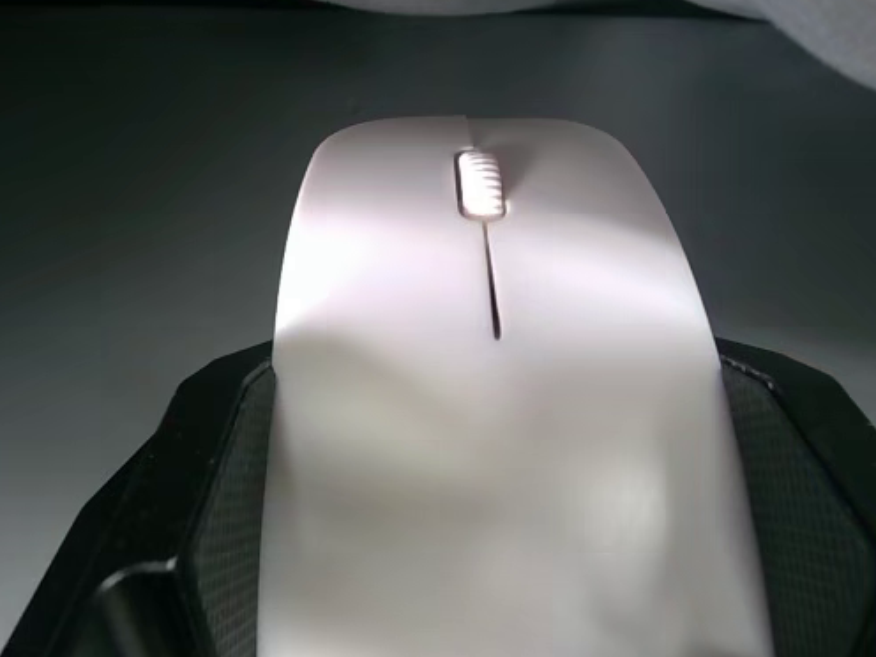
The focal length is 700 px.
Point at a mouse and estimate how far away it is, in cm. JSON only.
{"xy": [507, 532], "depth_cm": 7.1}
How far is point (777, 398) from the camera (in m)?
0.073
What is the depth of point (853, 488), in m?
0.062
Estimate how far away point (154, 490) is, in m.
0.063
